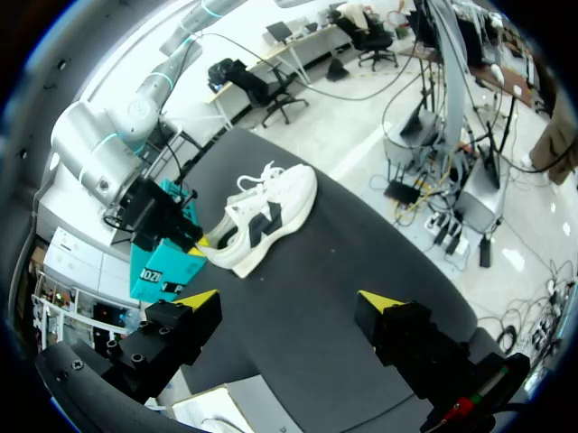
How far off is point (180, 153) from whoever took this picture, in centimetres? Just the number. Answer: 272
How far away does point (340, 378) sit from the point where this was shot, in centimetres? Just the number. Answer: 24
Depth reading at point (163, 158), in centimetres? Just the number. Answer: 259
